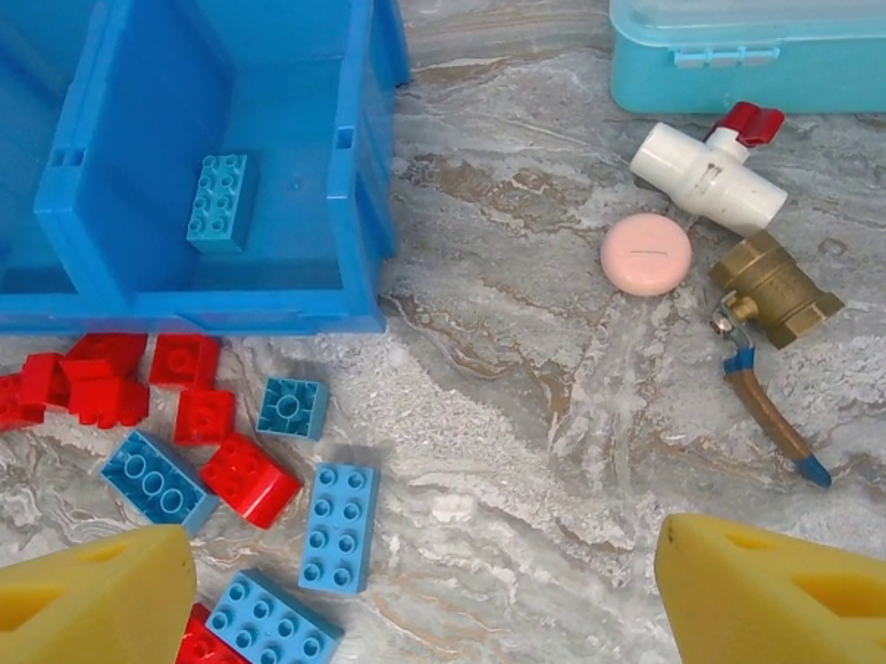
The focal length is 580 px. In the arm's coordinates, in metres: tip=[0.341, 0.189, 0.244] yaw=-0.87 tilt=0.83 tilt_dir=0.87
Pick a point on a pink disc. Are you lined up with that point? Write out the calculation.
Pink disc: pixel (647, 253)
Where the gripper would land if lowered vertically: (502, 552)
Offset right in the picture ≈ 0.093 m
Offset up in the picture ≈ 0.155 m
Picture right, in the arm's axes = (cos(yaw), sin(yaw)) = (cos(-0.87), sin(-0.87)) = (0.645, -0.764)
Picture up, in the arm's axes = (-sin(yaw), cos(yaw)) = (0.764, 0.645)
Move = offset right * picture right + offset up * picture up = 0.093 * (0.645, -0.764) + 0.155 * (0.764, 0.645) = (0.178, 0.029) m
Goal = tip + move = (0.341, 0.189) + (0.178, 0.029) = (0.519, 0.218) m
Distance to move = sqrt(0.178^2 + 0.029^2) = 0.180 m
Lined up (within 0.02 m)? 0.180 >= 0.02, so no
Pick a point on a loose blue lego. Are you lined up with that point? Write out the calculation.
Loose blue lego: pixel (340, 526)
Where the gripper would land if lowered vertically: (502, 552)
Offset right in the picture ≈ -0.081 m
Offset up in the picture ≈ 0.014 m
Picture right, in the arm's axes = (cos(yaw), sin(yaw)) = (cos(-0.87), sin(-0.87)) = (0.645, -0.764)
Picture up, in the arm's axes = (-sin(yaw), cos(yaw)) = (0.764, 0.645)
Move = offset right * picture right + offset up * picture up = -0.081 * (0.645, -0.764) + 0.014 * (0.764, 0.645) = (-0.042, 0.071) m
Goal = tip + move = (0.341, 0.189) + (-0.042, 0.071) = (0.299, 0.260) m
Distance to move = sqrt((-0.042)^2 + 0.071^2) = 0.082 m
Lined up (within 0.02 m)? 0.082 >= 0.02, so no
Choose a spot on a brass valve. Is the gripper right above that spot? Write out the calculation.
Brass valve: pixel (772, 285)
Where the gripper would land if lowered vertically: (502, 552)
Offset right in the picture ≈ 0.148 m
Offset up in the picture ≈ 0.124 m
Picture right, in the arm's axes = (cos(yaw), sin(yaw)) = (cos(-0.87), sin(-0.87)) = (0.645, -0.764)
Picture up, in the arm's axes = (-sin(yaw), cos(yaw)) = (0.764, 0.645)
Move = offset right * picture right + offset up * picture up = 0.148 * (0.645, -0.764) + 0.124 * (0.764, 0.645) = (0.190, -0.033) m
Goal = tip + move = (0.341, 0.189) + (0.190, -0.033) = (0.531, 0.156) m
Distance to move = sqrt(0.190^2 + (-0.033)^2) = 0.193 m
Lined up (within 0.02 m)? 0.193 >= 0.02, so no
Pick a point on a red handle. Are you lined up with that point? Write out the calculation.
Red handle: pixel (750, 122)
Where the gripper would land if lowered vertically: (502, 552)
Offset right in the picture ≈ 0.150 m
Offset up in the picture ≈ 0.212 m
Picture right, in the arm's axes = (cos(yaw), sin(yaw)) = (cos(-0.87), sin(-0.87)) = (0.645, -0.764)
Picture up, in the arm's axes = (-sin(yaw), cos(yaw)) = (0.764, 0.645)
Move = offset right * picture right + offset up * picture up = 0.150 * (0.645, -0.764) + 0.212 * (0.764, 0.645) = (0.259, 0.022) m
Goal = tip + move = (0.341, 0.189) + (0.259, 0.022) = (0.600, 0.211) m
Distance to move = sqrt(0.259^2 + 0.022^2) = 0.260 m
Lined up (within 0.02 m)? 0.260 >= 0.02, so no
